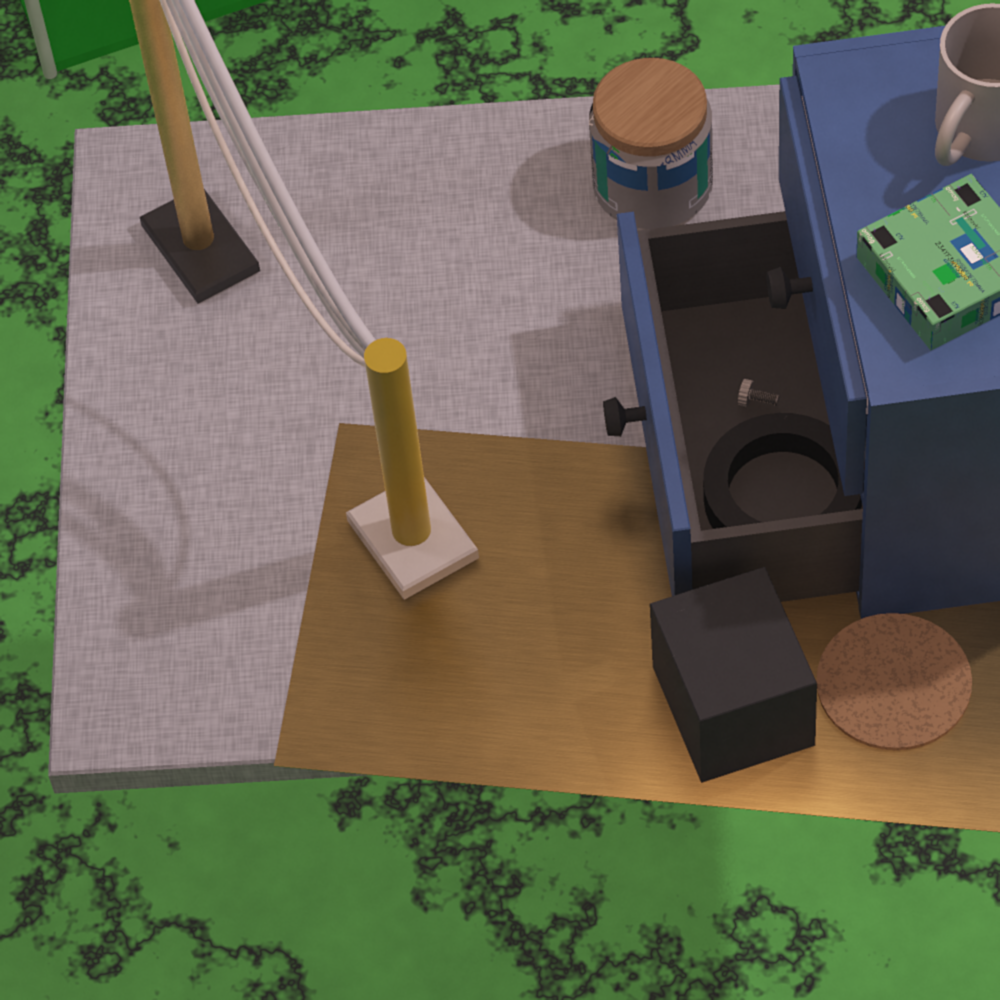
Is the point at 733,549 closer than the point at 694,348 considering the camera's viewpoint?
Yes

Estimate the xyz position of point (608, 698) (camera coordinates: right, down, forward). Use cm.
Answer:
(7.3, 13.4, 241.9)

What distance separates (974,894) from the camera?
323.4 cm

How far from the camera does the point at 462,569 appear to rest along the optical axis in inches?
97.68

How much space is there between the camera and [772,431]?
8.148 ft

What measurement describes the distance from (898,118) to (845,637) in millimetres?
354

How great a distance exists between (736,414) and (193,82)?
1.471 ft

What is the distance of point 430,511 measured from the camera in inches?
98.05

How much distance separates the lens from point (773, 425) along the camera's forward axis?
2.486 metres

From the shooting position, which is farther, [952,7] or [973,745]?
[952,7]

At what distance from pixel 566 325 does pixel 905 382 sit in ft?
1.361

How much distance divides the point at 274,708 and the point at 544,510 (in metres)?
0.239

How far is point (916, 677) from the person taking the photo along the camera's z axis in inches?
94.82

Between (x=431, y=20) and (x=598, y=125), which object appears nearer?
(x=598, y=125)

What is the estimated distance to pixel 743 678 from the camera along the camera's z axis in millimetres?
2323

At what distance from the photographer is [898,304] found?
2256mm

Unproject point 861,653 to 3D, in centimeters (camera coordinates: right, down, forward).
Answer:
(24.4, 10.4, 242.1)
